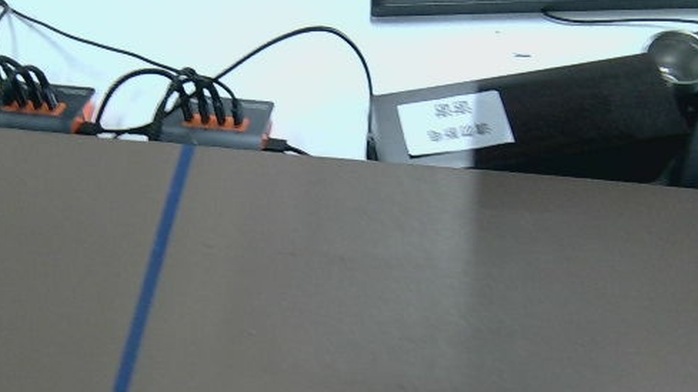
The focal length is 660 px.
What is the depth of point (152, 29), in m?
0.680
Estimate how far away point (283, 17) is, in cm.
67.1
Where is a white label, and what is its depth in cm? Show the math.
Pixel: (460, 123)
Endpoints: (402, 132), (505, 116)
Span in pixels = √((505 − 402)² + (132 − 116)²) = 104 px
Real span ≈ 8.0 cm
Depth = focal length × real span ÷ span in pixels = 660 × 8.0 ÷ 104 = 50.8 cm
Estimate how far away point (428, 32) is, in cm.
64.9
